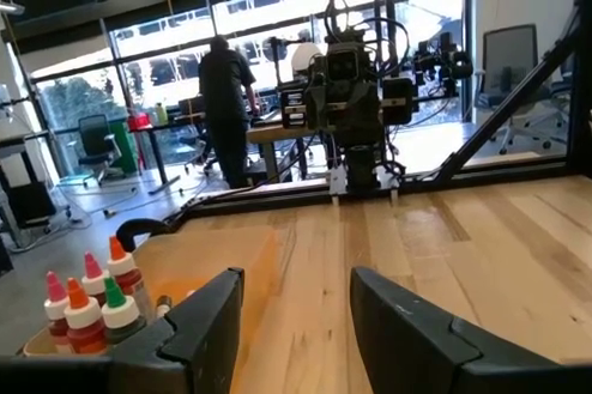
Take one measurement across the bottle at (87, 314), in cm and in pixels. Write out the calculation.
Actual span ≈ 2.7 cm
Endpoints: (66, 318), (100, 313)
Apparent span = √((100 - 66)² + (318 - 313)²) = 34 px
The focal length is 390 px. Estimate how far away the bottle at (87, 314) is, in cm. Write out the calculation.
Distance from the camera = focal length × actual span / apparent span = 390 × 2.7 / 34 = 31.0 cm
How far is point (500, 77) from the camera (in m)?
3.611
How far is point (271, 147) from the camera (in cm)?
206.0
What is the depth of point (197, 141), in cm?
468.0
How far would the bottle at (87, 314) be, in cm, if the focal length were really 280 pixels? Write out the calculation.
Distance from the camera = focal length × actual span / apparent span = 280 × 2.7 / 34 = 22.2 cm
